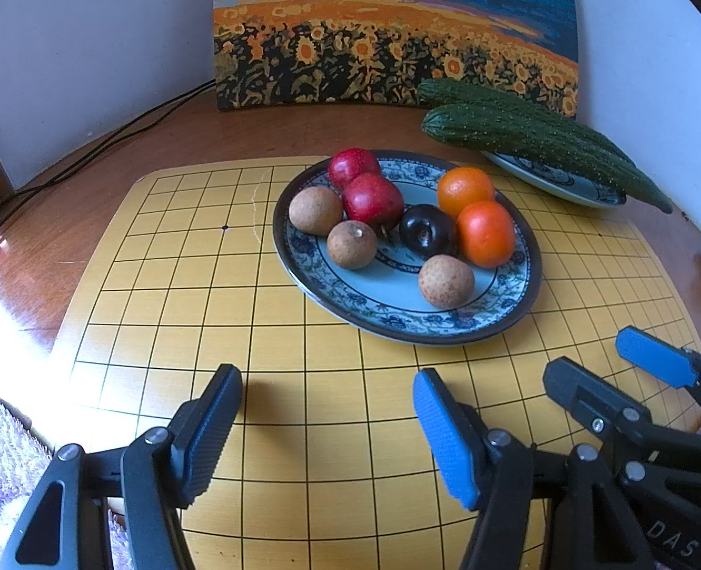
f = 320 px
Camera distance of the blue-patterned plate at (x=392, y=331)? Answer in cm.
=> That's 12.5 cm.
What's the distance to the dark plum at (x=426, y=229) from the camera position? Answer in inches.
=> Maybe 5.9 in.
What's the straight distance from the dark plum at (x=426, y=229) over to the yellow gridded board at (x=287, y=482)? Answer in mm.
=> ~123 mm
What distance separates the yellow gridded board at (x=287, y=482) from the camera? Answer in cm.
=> Somewhere near 9.8 cm.
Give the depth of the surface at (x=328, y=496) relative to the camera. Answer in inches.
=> I'd estimate 3.8 in.
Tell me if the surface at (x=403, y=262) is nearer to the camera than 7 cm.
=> no
